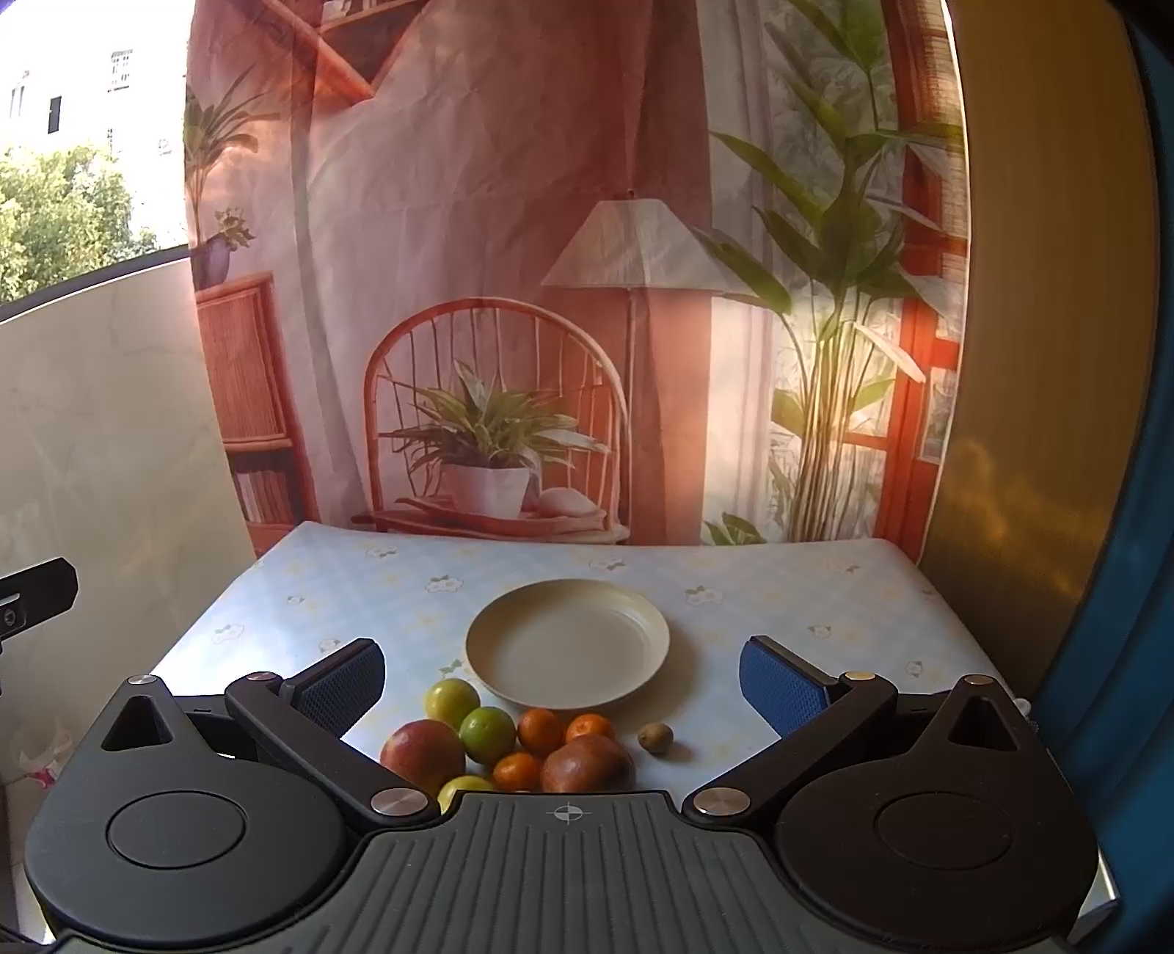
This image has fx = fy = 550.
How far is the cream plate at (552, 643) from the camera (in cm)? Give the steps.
Physical size ≈ 19.3 cm
Edges: (465, 644), (668, 644)
Apparent size = 668 - 465 = 203 px
Distance from the camera = focal length × physical size / apparent size = 550 × 19.3 / 203 = 52.3 cm
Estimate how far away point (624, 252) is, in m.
0.64
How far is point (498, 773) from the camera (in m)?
0.37
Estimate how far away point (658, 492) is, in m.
0.80
